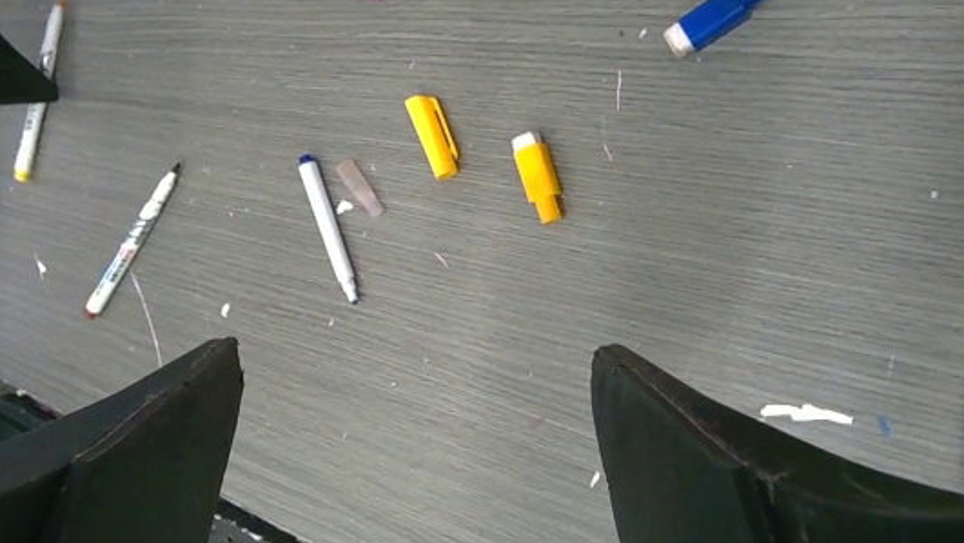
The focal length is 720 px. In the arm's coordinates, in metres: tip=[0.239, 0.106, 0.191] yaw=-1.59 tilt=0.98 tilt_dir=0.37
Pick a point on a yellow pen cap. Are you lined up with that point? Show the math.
Yellow pen cap: pixel (427, 115)
Where the gripper would land if lowered vertically: (629, 309)
Error right in the picture: about -0.093 m
Error up in the picture: about 0.091 m
Picture right, in the arm's axes = (cos(yaw), sin(yaw)) = (cos(-1.59), sin(-1.59)) = (-0.019, -1.000)
Picture up, in the arm's axes = (-sin(yaw), cos(yaw)) = (1.000, -0.019)
Move = error right * picture right + error up * picture up = -0.093 * (-0.019, -1.000) + 0.091 * (1.000, -0.019) = (0.093, 0.091) m
New position = tip + move = (0.239, 0.106) + (0.093, 0.091) = (0.332, 0.197) m
Distance to move = sqrt(0.093^2 + 0.091^2) = 0.130 m
Lined up (within 0.02 m)? 0.130 >= 0.02, so no
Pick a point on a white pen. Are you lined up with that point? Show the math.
White pen: pixel (153, 206)
Where the gripper would land if lowered vertically: (629, 309)
Error right in the picture: about -0.296 m
Error up in the picture: about 0.058 m
Picture right, in the arm's axes = (cos(yaw), sin(yaw)) = (cos(-1.59), sin(-1.59)) = (-0.019, -1.000)
Picture up, in the arm's axes = (-sin(yaw), cos(yaw)) = (1.000, -0.019)
Move = error right * picture right + error up * picture up = -0.296 * (-0.019, -1.000) + 0.058 * (1.000, -0.019) = (0.064, 0.295) m
New position = tip + move = (0.239, 0.106) + (0.064, 0.295) = (0.303, 0.401) m
Distance to move = sqrt(0.064^2 + 0.295^2) = 0.302 m
Lined up (within 0.02 m)? 0.302 >= 0.02, so no
